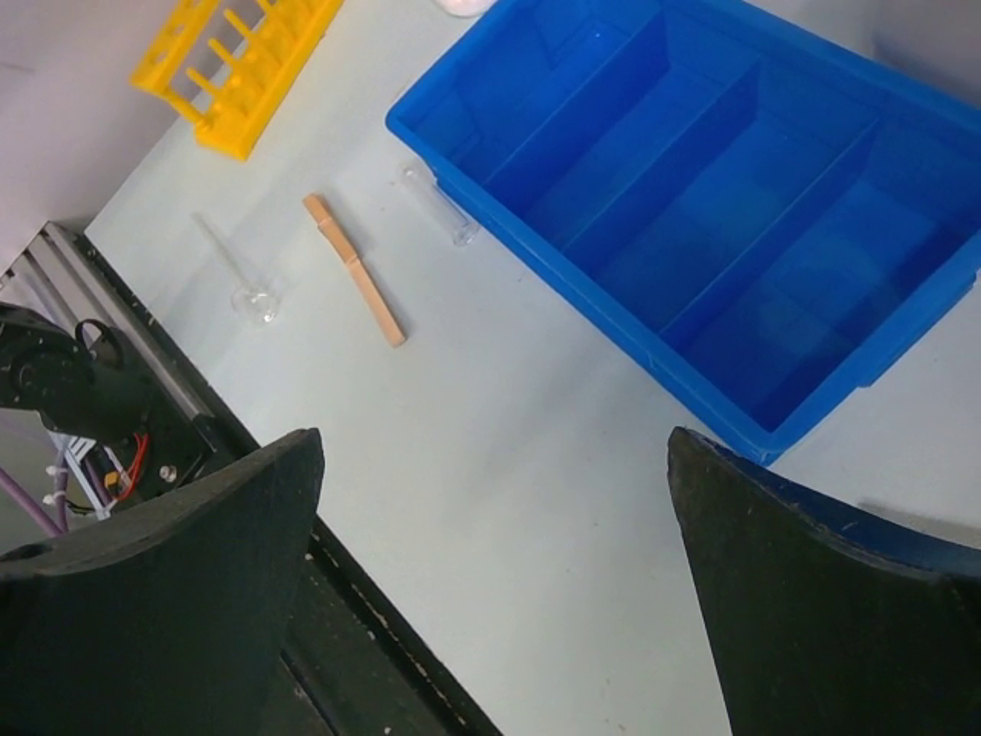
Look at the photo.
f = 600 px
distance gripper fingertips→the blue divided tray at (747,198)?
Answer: Approximately 33.3 centimetres
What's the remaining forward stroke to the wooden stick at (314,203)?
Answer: Approximately 36.6 centimetres
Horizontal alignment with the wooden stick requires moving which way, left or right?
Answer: Left
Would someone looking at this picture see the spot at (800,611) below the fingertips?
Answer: Yes
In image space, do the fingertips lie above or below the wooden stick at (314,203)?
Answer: Below
